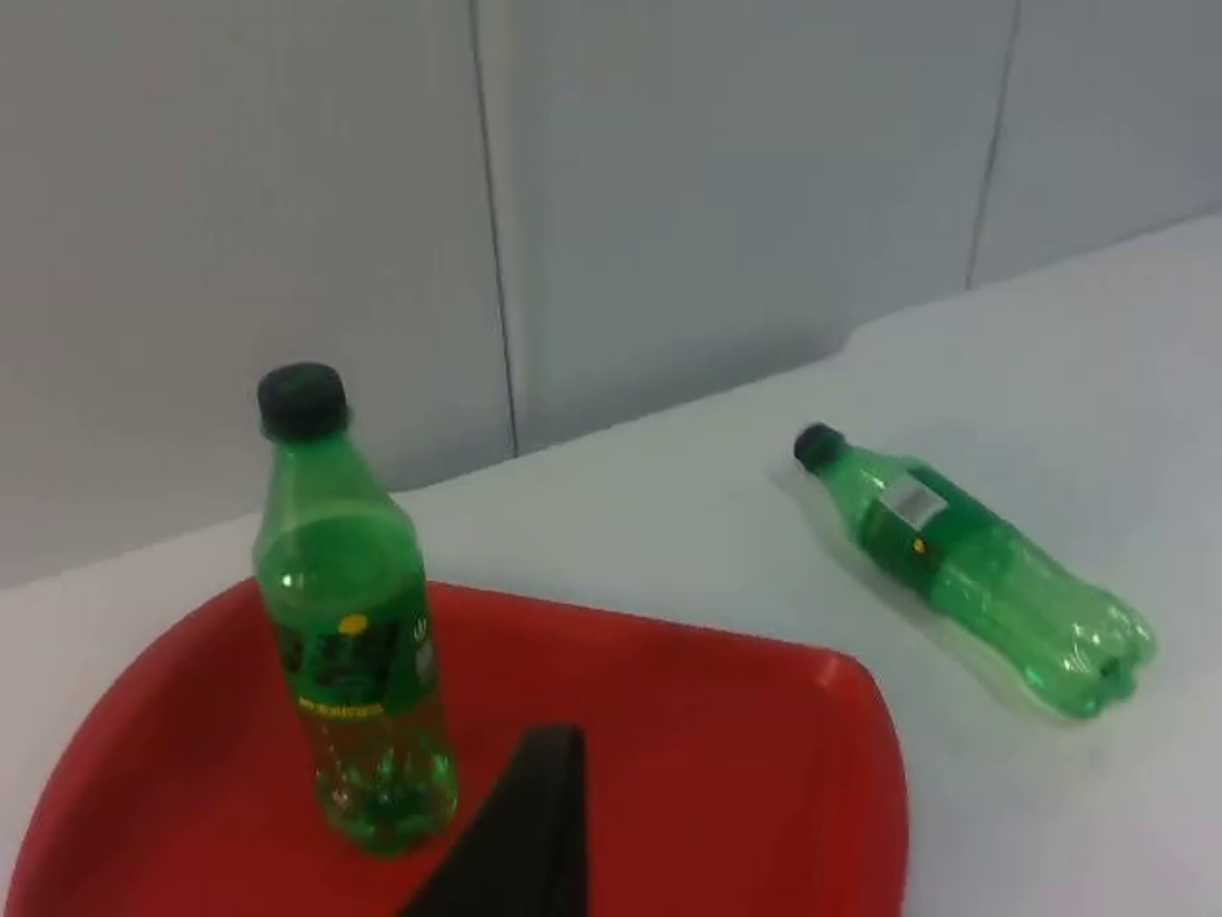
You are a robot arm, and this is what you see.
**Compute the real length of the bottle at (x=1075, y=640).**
Roughly 233 mm at its longest.

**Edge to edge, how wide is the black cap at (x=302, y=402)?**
The black cap at (x=302, y=402): about 29 mm.

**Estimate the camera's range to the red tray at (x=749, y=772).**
I'd say 563 mm.

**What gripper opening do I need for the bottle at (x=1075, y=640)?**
Looks like 58 mm.

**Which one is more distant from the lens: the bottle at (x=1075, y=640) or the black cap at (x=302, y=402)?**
The farther one is the bottle.

